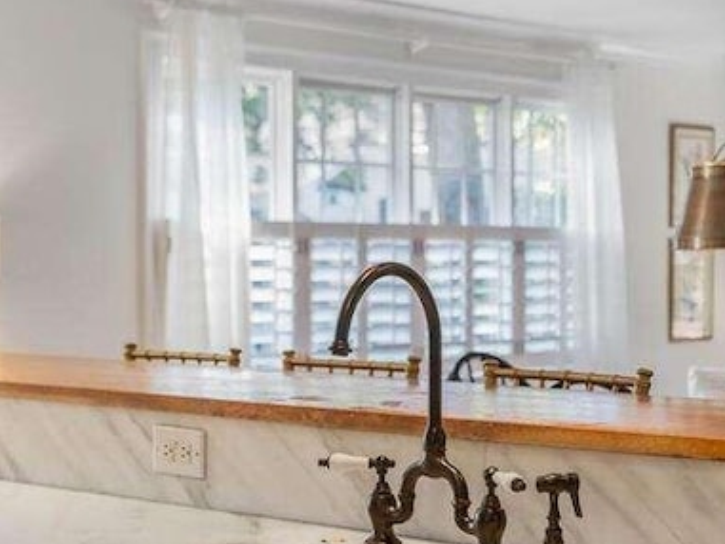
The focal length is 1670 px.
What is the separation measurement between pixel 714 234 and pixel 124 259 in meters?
3.02

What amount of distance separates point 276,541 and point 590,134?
20.9 ft

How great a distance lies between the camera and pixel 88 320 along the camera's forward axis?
6495mm

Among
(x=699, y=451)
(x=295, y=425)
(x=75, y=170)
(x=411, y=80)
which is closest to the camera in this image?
(x=699, y=451)

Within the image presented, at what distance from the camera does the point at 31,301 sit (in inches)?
248

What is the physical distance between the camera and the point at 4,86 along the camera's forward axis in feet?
20.5

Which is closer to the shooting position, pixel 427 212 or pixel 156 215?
pixel 156 215

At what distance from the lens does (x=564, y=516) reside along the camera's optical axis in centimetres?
222

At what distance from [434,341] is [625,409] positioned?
42 centimetres

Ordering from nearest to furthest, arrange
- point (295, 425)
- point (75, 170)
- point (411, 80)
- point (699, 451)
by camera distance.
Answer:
1. point (699, 451)
2. point (295, 425)
3. point (75, 170)
4. point (411, 80)

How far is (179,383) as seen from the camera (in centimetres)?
299

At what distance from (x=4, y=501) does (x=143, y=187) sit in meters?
3.93

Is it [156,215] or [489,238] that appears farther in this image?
[489,238]

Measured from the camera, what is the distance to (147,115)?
6661 mm

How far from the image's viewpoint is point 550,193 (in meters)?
8.59

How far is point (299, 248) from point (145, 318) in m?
0.93

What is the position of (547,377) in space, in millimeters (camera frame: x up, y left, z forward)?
(-196, -343, 3089)

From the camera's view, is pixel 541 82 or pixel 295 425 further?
pixel 541 82

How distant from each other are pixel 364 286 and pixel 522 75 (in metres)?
6.32

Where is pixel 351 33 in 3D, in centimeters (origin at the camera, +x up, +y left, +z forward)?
(106, 5, 748)

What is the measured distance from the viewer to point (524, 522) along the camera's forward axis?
7.39ft

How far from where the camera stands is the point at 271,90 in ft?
23.9

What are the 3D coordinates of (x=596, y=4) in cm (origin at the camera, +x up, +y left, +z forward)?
(121, -106, 754)
